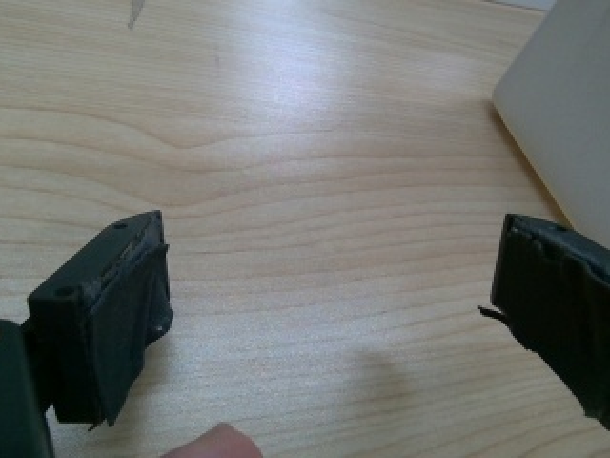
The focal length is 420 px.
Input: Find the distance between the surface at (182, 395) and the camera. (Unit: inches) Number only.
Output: 4.8
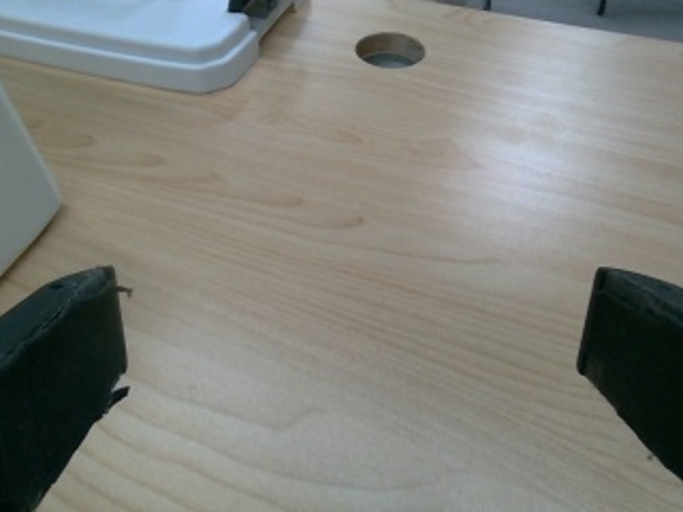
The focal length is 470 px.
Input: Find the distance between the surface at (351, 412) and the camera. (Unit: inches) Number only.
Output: 6.7
